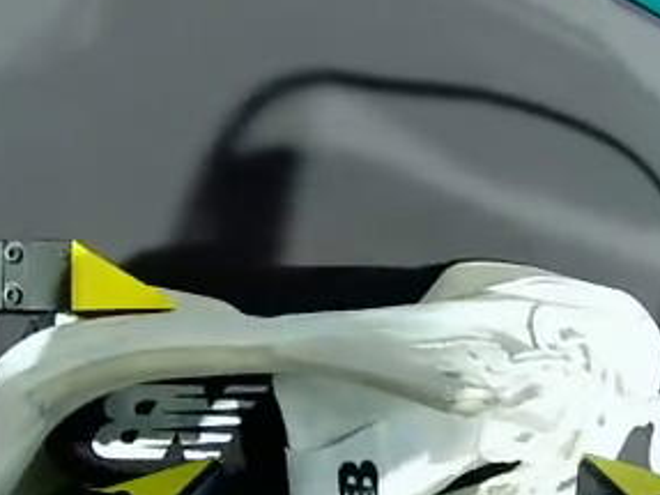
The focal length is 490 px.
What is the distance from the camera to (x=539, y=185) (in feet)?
0.79

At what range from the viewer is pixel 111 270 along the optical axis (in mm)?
137

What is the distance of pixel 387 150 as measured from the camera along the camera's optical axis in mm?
216

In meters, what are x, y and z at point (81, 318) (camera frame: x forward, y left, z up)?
(0.135, 0.077, -0.020)

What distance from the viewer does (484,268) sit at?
21.6 centimetres

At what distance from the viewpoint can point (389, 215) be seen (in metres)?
0.21

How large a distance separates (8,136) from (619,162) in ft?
1.07

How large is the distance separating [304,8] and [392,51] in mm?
47

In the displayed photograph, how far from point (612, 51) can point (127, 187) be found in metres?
0.30

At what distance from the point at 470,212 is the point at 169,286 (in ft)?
0.46

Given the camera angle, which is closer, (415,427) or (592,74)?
(415,427)

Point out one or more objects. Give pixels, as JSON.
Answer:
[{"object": "shoe", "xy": [438, 358]}]

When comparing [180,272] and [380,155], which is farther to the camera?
[380,155]

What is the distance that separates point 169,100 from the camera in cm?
19.0

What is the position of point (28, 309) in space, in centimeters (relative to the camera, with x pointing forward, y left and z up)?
(12.2, 8.9, -1.6)

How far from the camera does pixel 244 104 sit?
0.20 metres

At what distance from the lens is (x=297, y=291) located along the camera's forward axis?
0.20 meters

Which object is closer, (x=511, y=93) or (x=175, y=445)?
(x=175, y=445)
